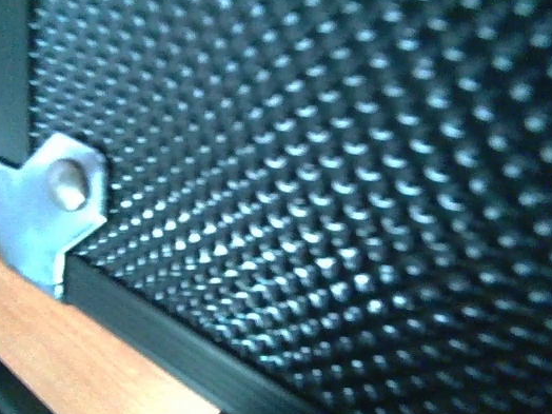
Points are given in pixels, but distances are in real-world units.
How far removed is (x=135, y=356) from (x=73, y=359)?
0.04 m

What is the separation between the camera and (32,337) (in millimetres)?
183

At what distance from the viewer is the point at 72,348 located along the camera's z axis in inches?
6.61

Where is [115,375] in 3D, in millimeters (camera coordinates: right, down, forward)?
(-61, 64, 157)

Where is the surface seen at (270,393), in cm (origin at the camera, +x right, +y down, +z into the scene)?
(-0.1, 2.6, 5.7)

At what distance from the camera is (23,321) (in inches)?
7.21

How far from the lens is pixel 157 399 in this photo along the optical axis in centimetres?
14.8

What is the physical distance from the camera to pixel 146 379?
148 millimetres

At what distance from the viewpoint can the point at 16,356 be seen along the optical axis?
0.636 feet

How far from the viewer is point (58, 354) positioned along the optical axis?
0.573 ft

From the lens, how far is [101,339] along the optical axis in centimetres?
15.7

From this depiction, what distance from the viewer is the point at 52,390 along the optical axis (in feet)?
0.60

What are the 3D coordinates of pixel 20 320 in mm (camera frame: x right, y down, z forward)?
(-113, 50, 184)
